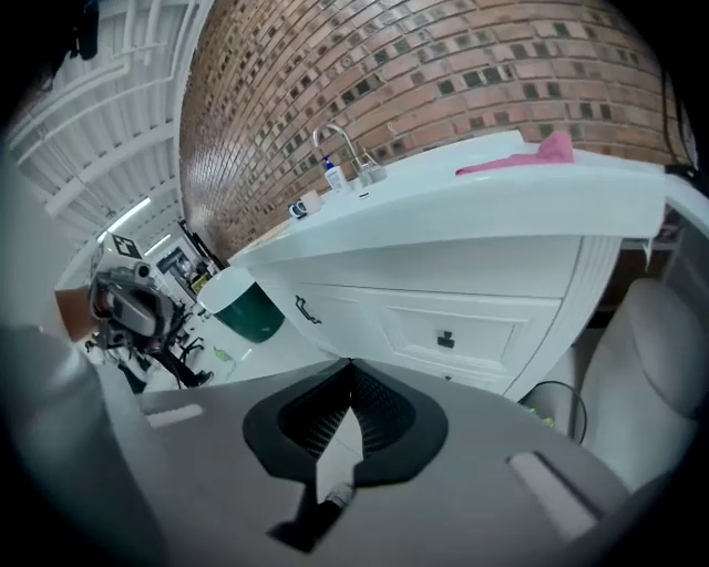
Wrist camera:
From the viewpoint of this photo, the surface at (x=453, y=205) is 0.12 metres away.
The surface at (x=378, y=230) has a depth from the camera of 0.17 metres.
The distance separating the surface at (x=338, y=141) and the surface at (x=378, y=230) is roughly 0.73 metres.
